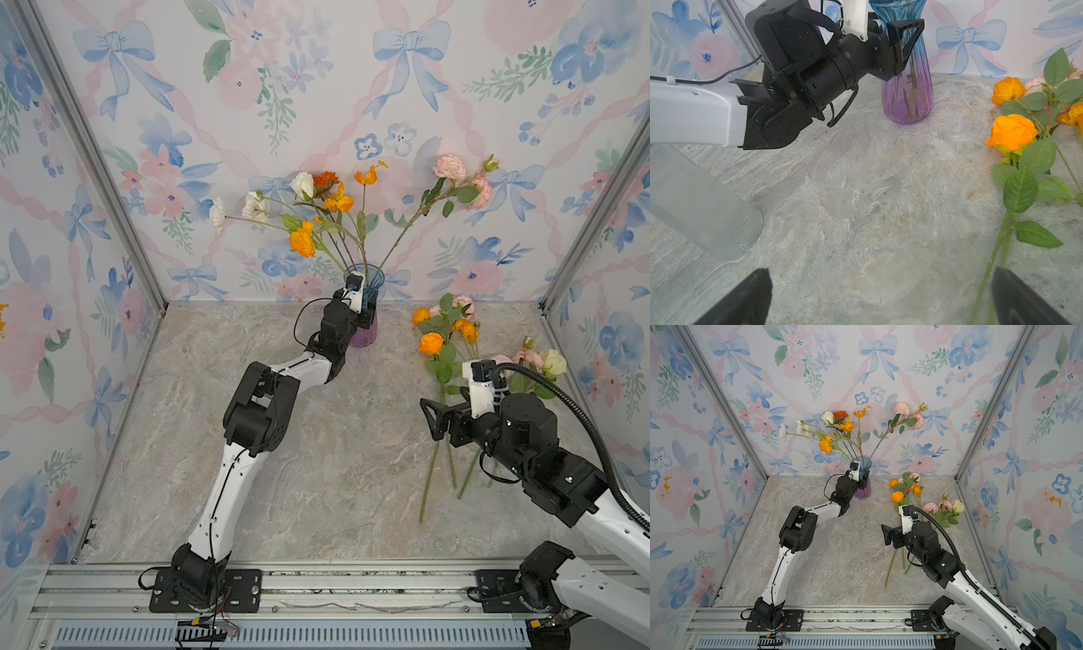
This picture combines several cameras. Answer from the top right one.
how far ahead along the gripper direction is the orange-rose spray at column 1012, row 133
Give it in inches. Estimated 10.5 inches.
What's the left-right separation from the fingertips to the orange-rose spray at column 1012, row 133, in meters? Around 0.205 meters to the right.
